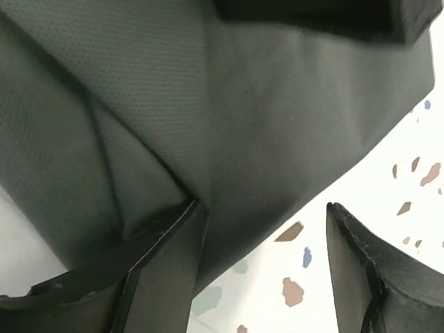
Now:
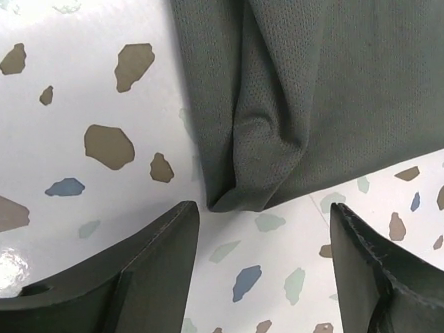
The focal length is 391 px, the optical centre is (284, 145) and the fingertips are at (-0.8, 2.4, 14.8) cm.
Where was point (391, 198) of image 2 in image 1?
[277, 264]
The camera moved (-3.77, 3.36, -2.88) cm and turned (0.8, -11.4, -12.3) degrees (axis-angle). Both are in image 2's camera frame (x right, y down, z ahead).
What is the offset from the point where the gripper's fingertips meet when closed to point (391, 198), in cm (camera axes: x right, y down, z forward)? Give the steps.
In image 1: (277, 264)
Lens distortion: small
With the camera's turn undone = (277, 264) rotated by (-0.8, 11.4, 12.3) degrees = (329, 275)
Disparity in y = 275 − 198 = 77 px
Pixels from centre = 275 − 145 = 130 px
Depth = (focal length × move down − pixels from centre × move ahead) ÷ disparity = (391 × 3.36 − 130 × (-2.88)) ÷ 77 = (1313.76 − (-374.4)) ÷ 77 = 1688.16 ÷ 77 = 21.9 cm
Right of the camera = (x − centre x) × depth ÷ focal length = (391 − 284) × 21.9 ÷ 391 = 6.0 cm
Down from the camera = (y − centre y) × depth ÷ focal length = (198 − 145) × 21.9 ÷ 391 = 3.0 cm
From the fingertips = (right, down, depth) − fingertips = (6.0, 3.0, 21.9) − (-0.8, 2.4, 14.8) = (6.8, 0.6, 7.1) cm
Would the fingertips close on that exact spot? no
